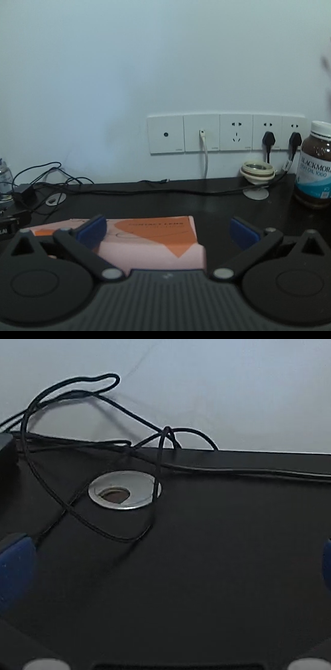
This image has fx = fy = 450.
What depth would a depth sensor at the camera report for the black table at pixel (239, 522)? Roughly is fine.
Answer:
333mm
What's the range from the camera to point (51, 461)? Roughly is fine.
Answer:
413mm
Between point (247, 465) and point (199, 559), what's closest to the camera?
Answer:
point (199, 559)
Say the depth of point (118, 543). Roughly is fine.
Answer:
311mm
